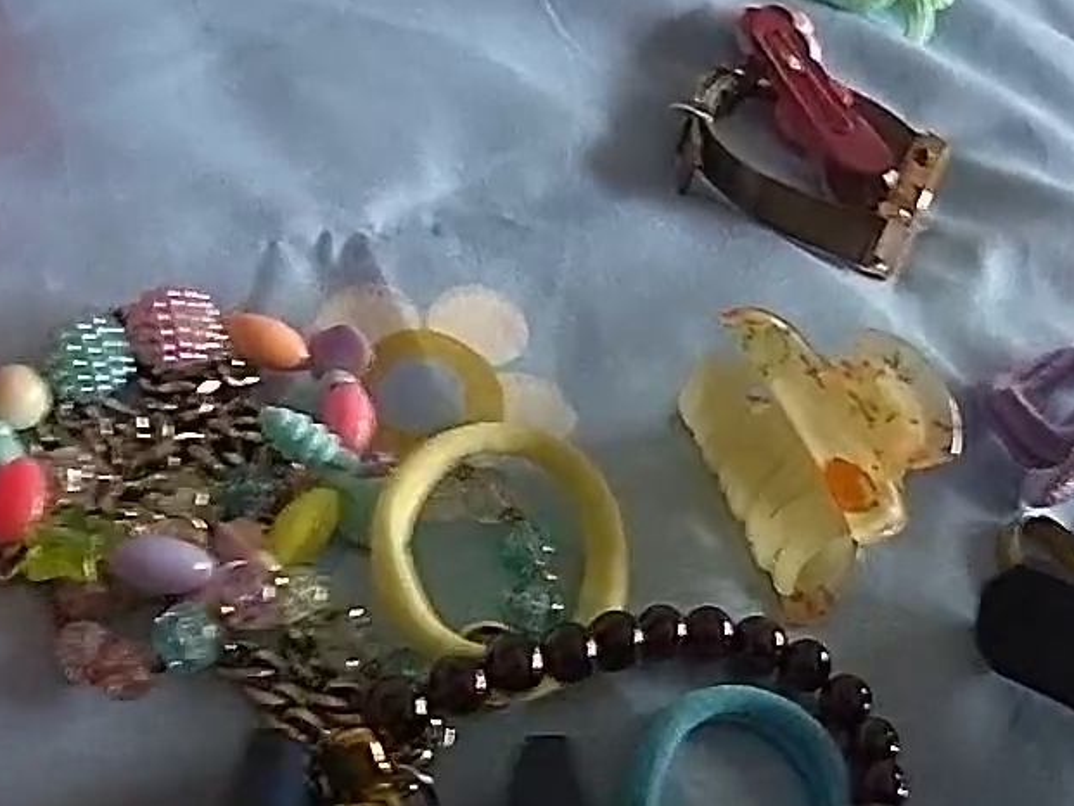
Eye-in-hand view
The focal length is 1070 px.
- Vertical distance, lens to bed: 12.0 cm
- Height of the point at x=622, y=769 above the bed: 0.0 cm
